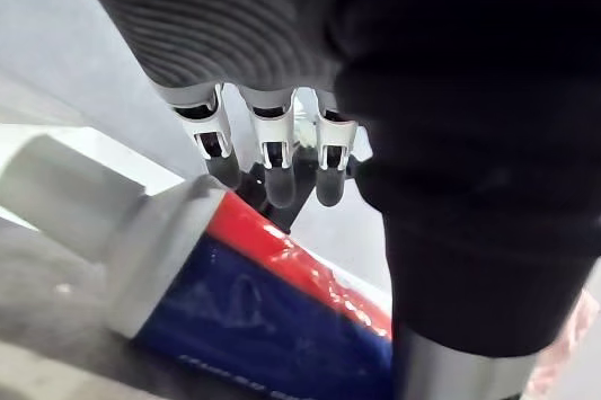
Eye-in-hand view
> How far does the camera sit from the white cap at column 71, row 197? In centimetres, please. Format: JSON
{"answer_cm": 8.3}
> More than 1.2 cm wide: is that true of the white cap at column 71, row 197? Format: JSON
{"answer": true}
